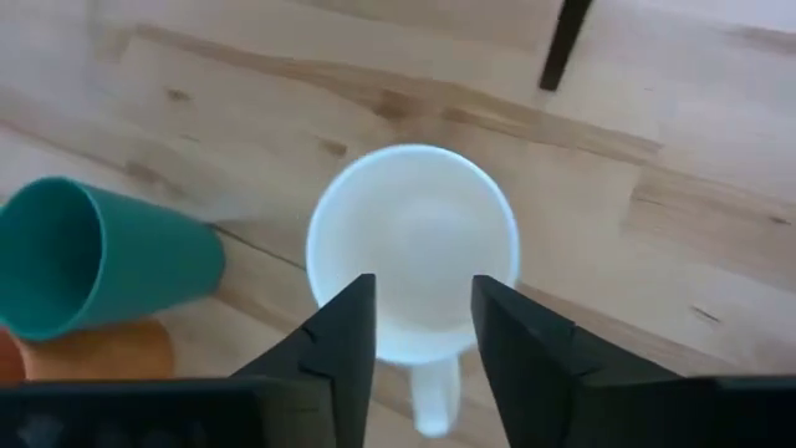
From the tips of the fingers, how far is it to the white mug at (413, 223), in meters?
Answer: Looks like 0.077 m.
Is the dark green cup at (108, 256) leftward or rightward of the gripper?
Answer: Left, no doubt.
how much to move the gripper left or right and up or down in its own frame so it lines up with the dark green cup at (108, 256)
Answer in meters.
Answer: Go 0.145 m left and 0.026 m down.
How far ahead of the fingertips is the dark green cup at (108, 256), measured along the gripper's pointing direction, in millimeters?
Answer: 74 mm or so.
